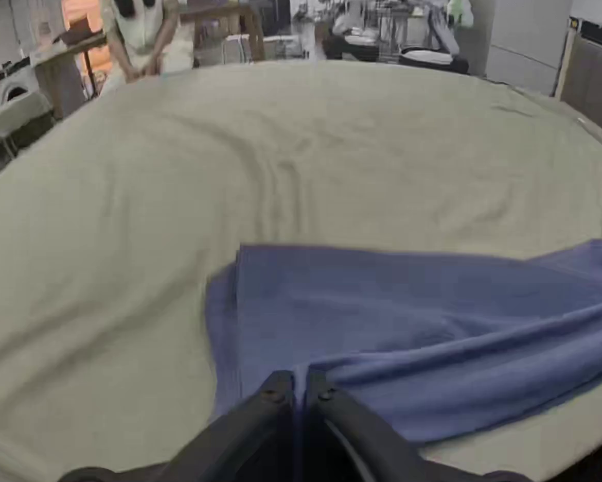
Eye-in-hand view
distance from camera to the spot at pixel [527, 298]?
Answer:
About 17.5 centimetres.
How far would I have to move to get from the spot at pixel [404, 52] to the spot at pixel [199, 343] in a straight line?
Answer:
I'd say 333.2 centimetres.
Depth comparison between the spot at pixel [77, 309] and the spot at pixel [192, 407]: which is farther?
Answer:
The more distant is the spot at pixel [77, 309].
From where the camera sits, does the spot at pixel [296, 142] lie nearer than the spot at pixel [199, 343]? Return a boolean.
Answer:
false
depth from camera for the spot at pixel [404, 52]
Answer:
Close to 254.3 centimetres.
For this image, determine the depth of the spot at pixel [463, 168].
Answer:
Its depth is about 34.9 centimetres.
